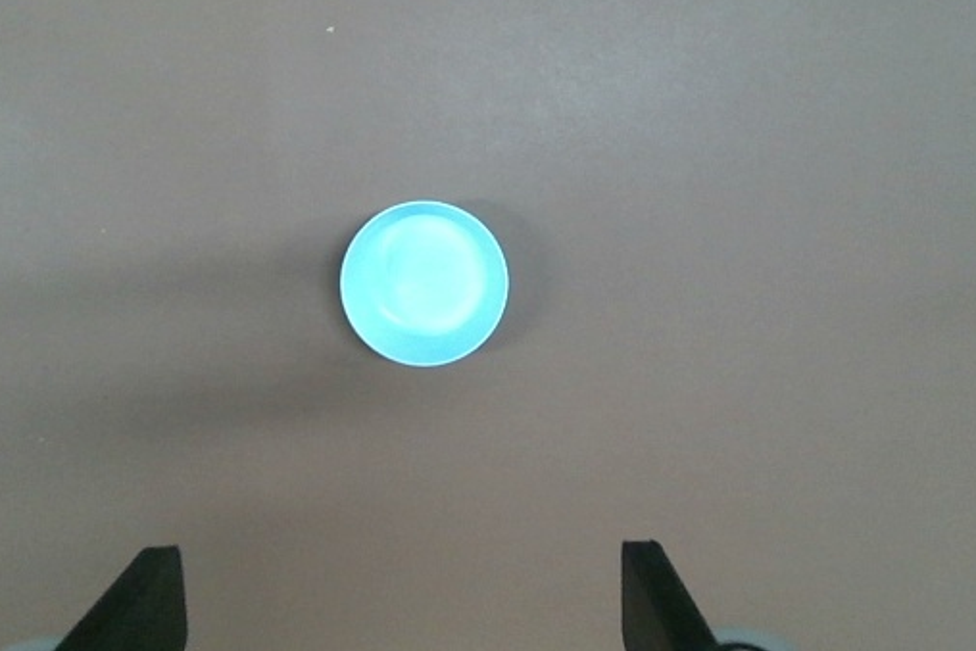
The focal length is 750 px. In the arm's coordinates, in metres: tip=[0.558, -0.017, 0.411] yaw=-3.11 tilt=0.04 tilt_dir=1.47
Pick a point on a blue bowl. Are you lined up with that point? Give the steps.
Blue bowl: pixel (423, 271)
Spot straight below the gripper: (436, 277)
Error right in the picture ≈ -0.009 m
Error up in the picture ≈ 0.004 m
Picture right, in the arm's axes = (cos(yaw), sin(yaw)) = (cos(-3.11), sin(-3.11)) = (-1.000, -0.032)
Picture up, in the arm's axes = (-sin(yaw), cos(yaw)) = (0.032, -1.000)
Move = error right × picture right + error up × picture up = -0.009 × (-1.000, -0.032) + 0.004 × (0.032, -1.000) = (0.009, -0.004) m
New position = tip + move = (0.558, -0.017) + (0.009, -0.004) = (0.567, -0.021) m
Distance to move = √(0.009² + (-0.004)²) = 0.010 m
Lined up (within 0.02 m)? 0.010 < 0.02, so yes
